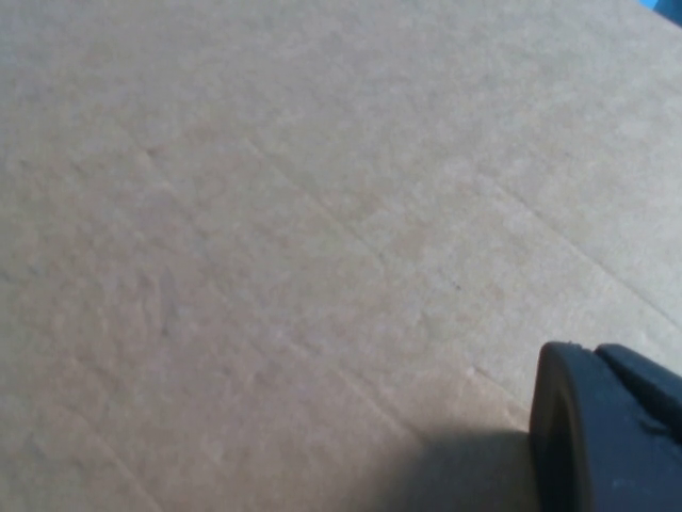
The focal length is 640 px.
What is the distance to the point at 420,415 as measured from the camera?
4.73 inches

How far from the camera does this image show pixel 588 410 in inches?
3.53

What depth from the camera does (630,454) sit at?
78mm

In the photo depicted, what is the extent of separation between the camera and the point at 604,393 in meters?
0.10

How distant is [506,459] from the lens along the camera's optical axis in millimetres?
120

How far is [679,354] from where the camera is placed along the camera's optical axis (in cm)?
13.8

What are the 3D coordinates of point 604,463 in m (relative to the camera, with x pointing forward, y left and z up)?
(0.076, -0.032, -0.023)

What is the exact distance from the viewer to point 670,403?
3.65 inches

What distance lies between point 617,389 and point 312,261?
63 mm

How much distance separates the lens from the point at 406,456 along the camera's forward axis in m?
0.12

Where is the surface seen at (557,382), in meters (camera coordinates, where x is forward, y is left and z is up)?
(0.102, -0.035, -0.019)

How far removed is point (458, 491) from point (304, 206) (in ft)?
0.22

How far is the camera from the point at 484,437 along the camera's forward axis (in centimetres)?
12.1

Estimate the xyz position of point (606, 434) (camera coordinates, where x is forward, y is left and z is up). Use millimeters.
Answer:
(83, -35, -22)
